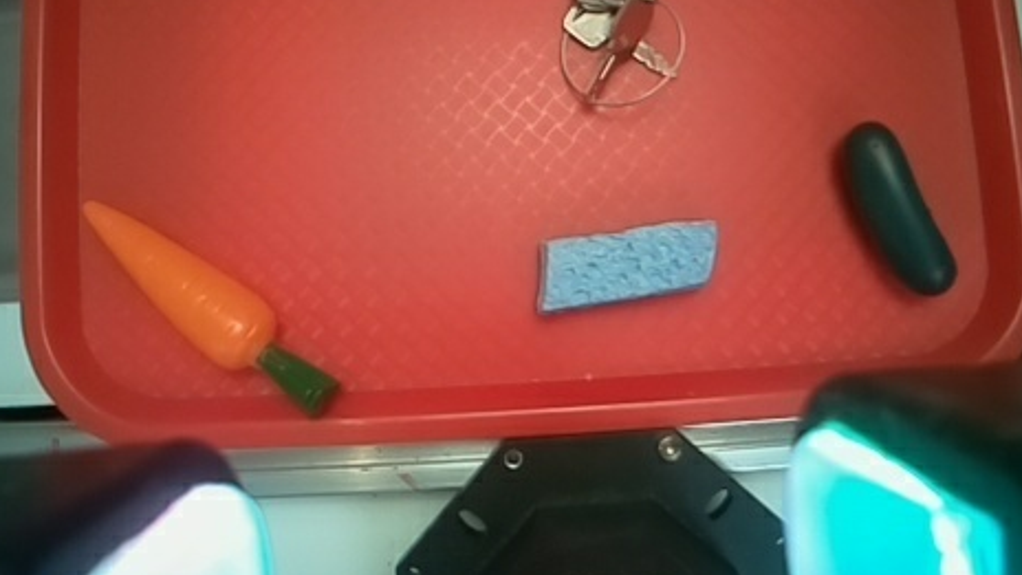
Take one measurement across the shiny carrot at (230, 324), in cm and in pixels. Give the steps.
True size ≈ 12.5 cm
Edge pixels: (84, 207), (328, 403)
Size in the image = √((328 − 84)² + (403 − 207)²) = 313 px
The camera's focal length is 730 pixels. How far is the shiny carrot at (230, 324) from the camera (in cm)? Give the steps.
Depth = focal length × true size ÷ size in the image = 730 × 12.5 ÷ 313 = 29.2 cm
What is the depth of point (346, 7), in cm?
30.1
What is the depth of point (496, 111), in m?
0.299
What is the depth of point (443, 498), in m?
0.289
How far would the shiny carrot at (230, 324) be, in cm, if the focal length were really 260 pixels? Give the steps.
Depth = focal length × true size ÷ size in the image = 260 × 12.5 ÷ 313 = 10.4 cm
